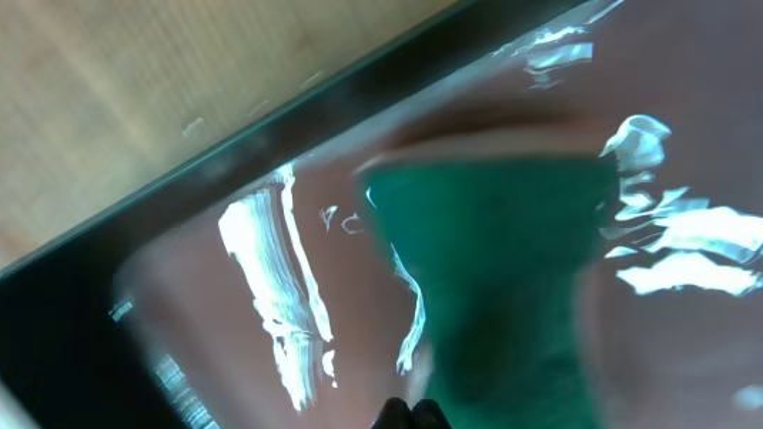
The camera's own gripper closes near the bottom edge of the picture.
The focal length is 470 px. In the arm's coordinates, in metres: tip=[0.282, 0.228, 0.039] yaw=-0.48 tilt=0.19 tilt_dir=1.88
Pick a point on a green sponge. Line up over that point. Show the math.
Green sponge: pixel (516, 328)
Where the gripper would land: (427, 336)
Offset right in the image ~ 0.024 m
Offset up in the image ~ 0.004 m
Image right, in the arm's axes = (cos(yaw), sin(yaw)) = (cos(-0.48), sin(-0.48)) = (0.887, -0.462)
Image up, in the arm's axes = (-sin(yaw), cos(yaw)) = (0.462, 0.887)
Move = offset right * image right + offset up * image up = 0.024 * (0.887, -0.462) + 0.004 * (0.462, 0.887) = (0.023, -0.008) m
New position = tip + move = (0.282, 0.228) + (0.023, -0.008) = (0.305, 0.220) m
Length of the move = sqrt(0.023**2 + (-0.008)**2) = 0.024 m
Already lined up (within 0.02 m)? 0.024 >= 0.02, so no
